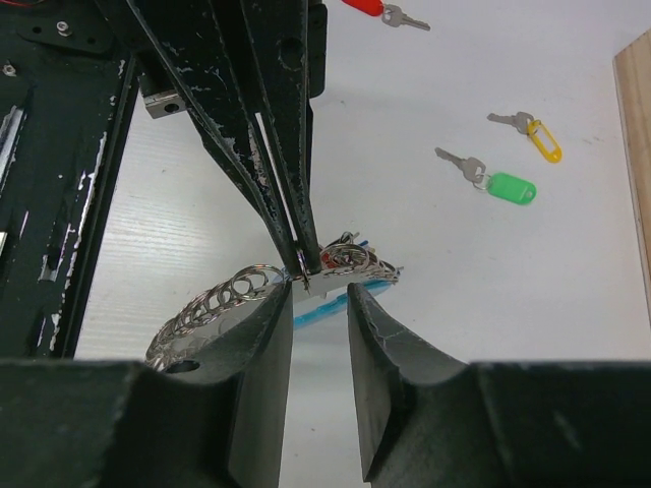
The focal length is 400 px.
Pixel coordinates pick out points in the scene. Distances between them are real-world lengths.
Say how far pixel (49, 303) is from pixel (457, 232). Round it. 33 cm
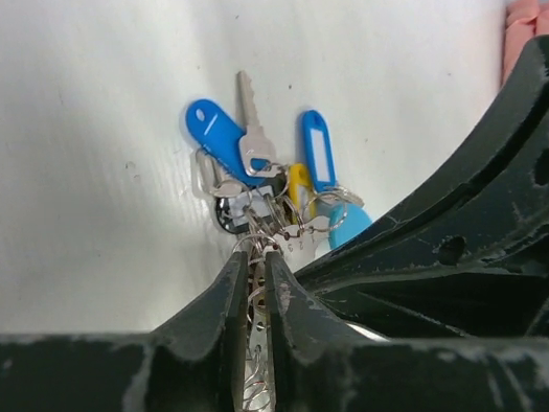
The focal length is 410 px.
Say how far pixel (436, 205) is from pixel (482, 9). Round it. 43 cm
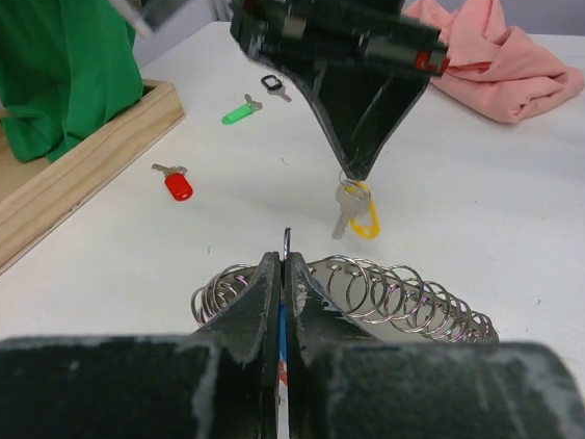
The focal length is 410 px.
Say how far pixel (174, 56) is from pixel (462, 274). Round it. 63 cm
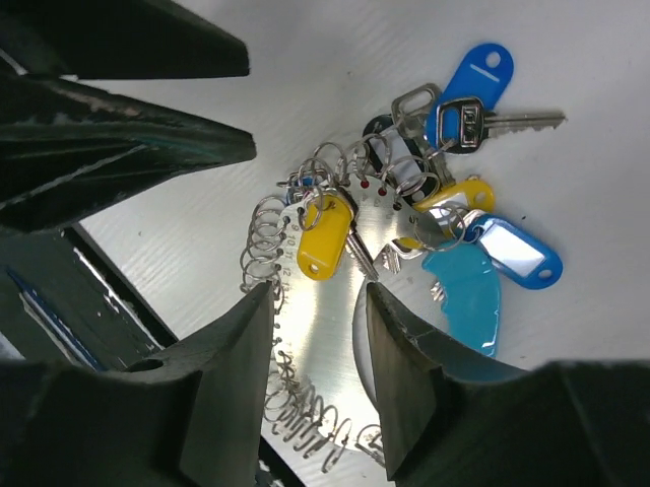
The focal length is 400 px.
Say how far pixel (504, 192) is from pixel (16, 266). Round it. 32 cm
